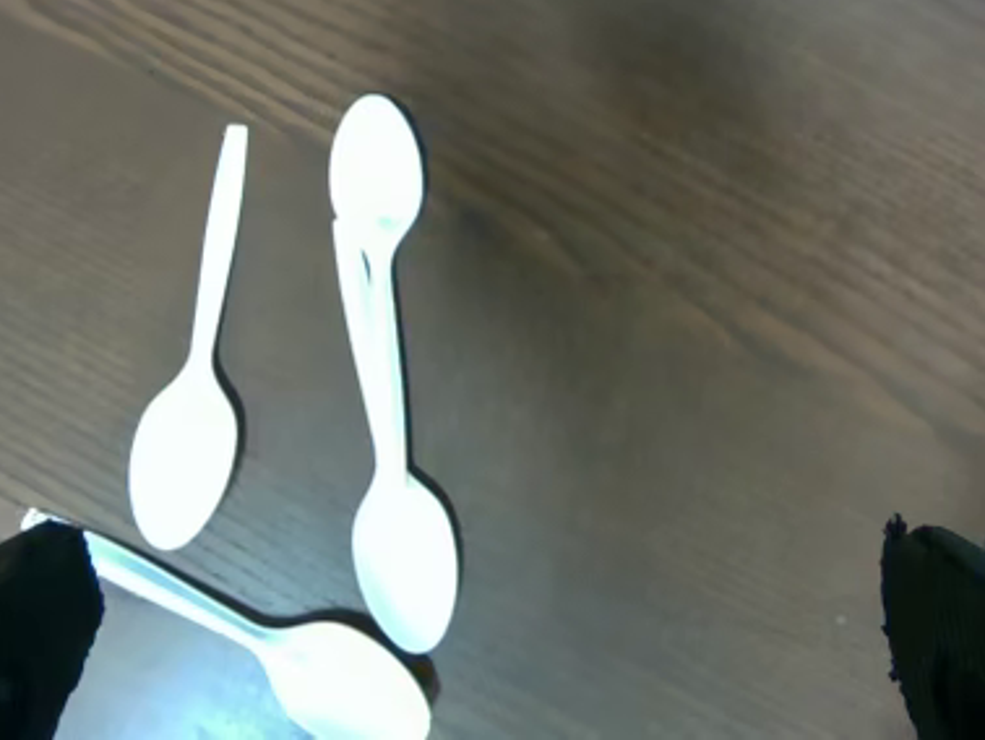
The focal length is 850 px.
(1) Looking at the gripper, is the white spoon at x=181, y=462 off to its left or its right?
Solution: Left
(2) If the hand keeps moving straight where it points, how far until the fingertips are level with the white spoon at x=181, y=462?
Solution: 18.6 centimetres
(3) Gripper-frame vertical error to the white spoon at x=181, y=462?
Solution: 13.5 centimetres down
